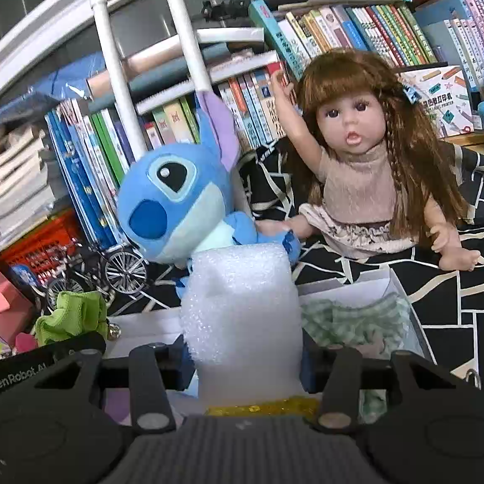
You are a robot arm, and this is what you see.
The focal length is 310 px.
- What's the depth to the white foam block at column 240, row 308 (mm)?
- Approximately 123mm
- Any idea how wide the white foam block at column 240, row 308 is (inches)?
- Approximately 1.9in
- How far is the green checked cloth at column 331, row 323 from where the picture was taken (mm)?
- Approximately 180mm
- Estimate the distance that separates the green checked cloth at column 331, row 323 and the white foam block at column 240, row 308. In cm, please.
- Approximately 8.1cm
